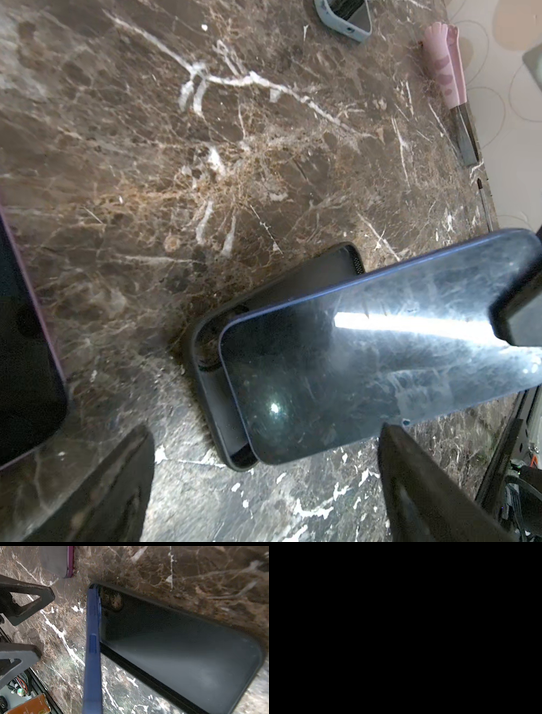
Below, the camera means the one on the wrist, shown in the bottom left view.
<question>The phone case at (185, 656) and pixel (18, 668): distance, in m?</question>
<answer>About 0.139 meters, straight-line.</answer>
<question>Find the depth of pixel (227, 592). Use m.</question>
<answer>Roughly 0.130 meters from the viewpoint.</answer>
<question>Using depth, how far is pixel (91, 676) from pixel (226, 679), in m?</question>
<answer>About 0.101 meters, straight-line.</answer>
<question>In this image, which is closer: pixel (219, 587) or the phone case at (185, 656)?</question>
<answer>The closer one is pixel (219, 587).</answer>
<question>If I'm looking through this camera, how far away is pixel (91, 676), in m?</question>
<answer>The depth is 0.078 meters.</answer>
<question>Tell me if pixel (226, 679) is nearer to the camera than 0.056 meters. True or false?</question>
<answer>false</answer>
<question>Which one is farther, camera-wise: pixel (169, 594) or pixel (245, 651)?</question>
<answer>Pixel (169, 594), it's more distant.</answer>
